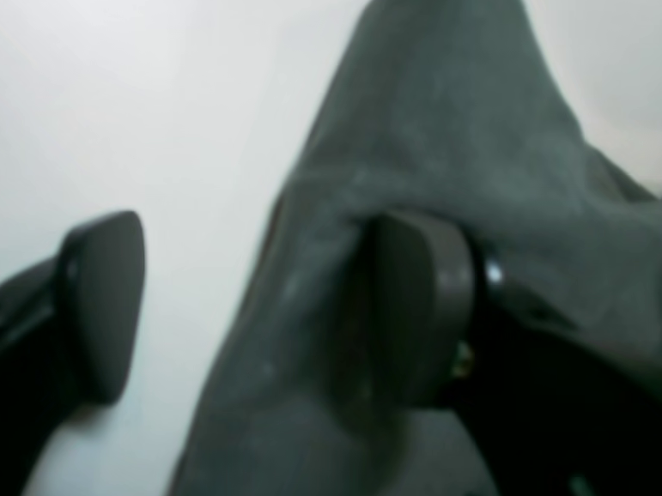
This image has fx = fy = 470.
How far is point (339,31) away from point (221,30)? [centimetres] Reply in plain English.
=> It's about 3.6 centimetres.
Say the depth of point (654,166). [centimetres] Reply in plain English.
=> It's roughly 26.4 centimetres from the lens.
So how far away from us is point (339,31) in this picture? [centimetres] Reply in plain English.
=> The camera is 13.9 centimetres from point (339,31).
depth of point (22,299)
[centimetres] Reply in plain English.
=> Point (22,299) sits about 6.9 centimetres away.
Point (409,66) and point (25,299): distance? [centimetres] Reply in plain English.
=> About 10.1 centimetres apart.
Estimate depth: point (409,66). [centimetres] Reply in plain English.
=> That's 12.2 centimetres.
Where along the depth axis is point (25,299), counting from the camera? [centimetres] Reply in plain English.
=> Looks like 6.9 centimetres.
